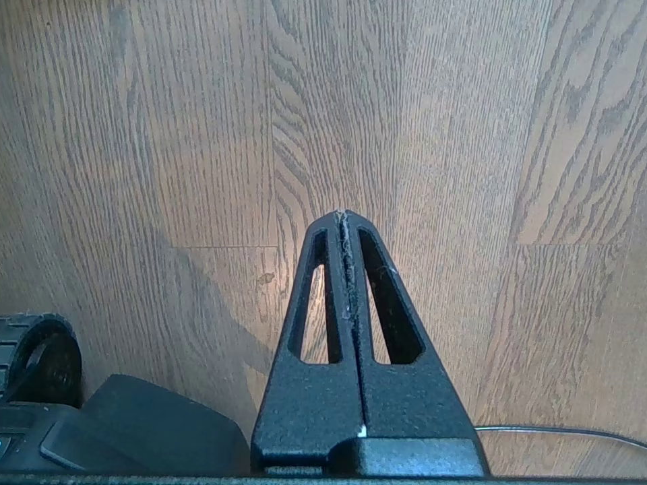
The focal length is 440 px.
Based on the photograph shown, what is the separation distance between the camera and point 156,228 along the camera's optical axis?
0.46 metres

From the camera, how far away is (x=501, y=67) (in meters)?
0.40

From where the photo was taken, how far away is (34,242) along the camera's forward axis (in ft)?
1.54

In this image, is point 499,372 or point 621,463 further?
point 621,463

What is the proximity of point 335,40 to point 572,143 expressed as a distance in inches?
9.73

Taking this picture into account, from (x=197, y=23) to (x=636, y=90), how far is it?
40.6 centimetres

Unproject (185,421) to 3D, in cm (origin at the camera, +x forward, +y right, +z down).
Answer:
(47.9, -15.6, 20.1)

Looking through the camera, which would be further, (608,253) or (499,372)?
(499,372)

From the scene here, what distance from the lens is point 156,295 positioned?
19.47 inches

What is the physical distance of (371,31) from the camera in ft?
1.27

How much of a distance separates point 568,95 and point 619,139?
71 millimetres

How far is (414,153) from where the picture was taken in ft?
1.41

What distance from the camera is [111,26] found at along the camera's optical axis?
0.38 meters

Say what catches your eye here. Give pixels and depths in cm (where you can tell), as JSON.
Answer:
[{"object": "wheel", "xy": [15, 350], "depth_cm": 40.9}, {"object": "cable", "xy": [581, 432]}]

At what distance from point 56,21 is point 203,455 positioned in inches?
17.46

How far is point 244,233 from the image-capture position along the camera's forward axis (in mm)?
464

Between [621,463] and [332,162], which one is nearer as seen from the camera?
[332,162]

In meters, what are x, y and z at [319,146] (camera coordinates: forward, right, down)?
(0.427, -0.005, -0.094)
